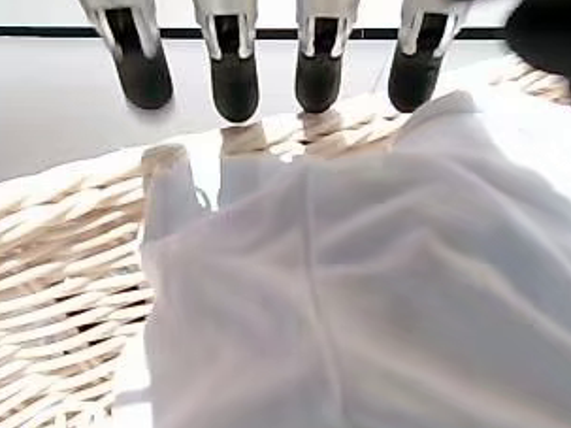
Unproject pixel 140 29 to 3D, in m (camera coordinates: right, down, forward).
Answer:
(-0.031, -0.039, 0.128)

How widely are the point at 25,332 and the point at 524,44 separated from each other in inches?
6.43

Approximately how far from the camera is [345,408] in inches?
4.32

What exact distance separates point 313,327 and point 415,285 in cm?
2.2

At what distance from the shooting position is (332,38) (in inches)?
5.58

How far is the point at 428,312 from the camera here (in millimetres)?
117

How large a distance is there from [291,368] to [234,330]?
0.017 meters

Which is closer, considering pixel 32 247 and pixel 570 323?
pixel 570 323

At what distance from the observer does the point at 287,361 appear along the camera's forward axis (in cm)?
11.9

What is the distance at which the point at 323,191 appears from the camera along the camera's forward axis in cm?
13.5

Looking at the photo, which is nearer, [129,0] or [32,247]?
[129,0]

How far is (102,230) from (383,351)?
0.104m

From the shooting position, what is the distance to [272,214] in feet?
0.452

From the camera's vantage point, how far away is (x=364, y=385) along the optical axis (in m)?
0.110

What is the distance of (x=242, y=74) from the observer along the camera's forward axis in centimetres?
14.9

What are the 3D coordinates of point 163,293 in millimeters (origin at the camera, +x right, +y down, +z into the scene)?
(-31, 20, 144)

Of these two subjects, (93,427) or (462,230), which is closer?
(462,230)

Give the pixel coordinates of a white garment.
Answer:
(421, 329)
